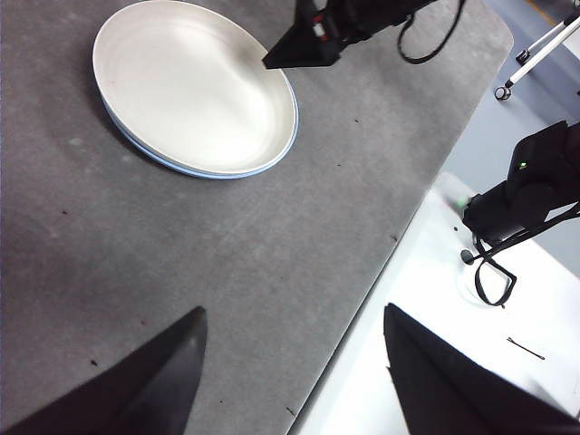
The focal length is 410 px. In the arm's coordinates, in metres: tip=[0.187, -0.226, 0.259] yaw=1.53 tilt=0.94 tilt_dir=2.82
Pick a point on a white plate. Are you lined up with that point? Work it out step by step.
White plate: at (195, 86)
Going straight down, the gripper lands at: (191, 406)
Offset right in the image: about -0.037 m
Offset up in the image: about 0.305 m
Image right, in the arm's axes = (cos(yaw), sin(yaw)) = (cos(1.53), sin(1.53)) = (0.041, 0.999)
Image up, in the arm's axes = (-sin(yaw), cos(yaw)) = (-0.999, 0.041)
Move = offset right * image right + offset up * image up = -0.037 * (0.041, 0.999) + 0.305 * (-0.999, 0.041) = (-0.306, -0.024) m
New position = tip + move = (0.187, -0.226) + (-0.306, -0.024) = (-0.119, -0.250) m
Length of the move = sqrt((-0.306)^2 + (-0.024)^2) = 0.307 m
Lined up (within 0.02 m)? 0.307 >= 0.02, so no
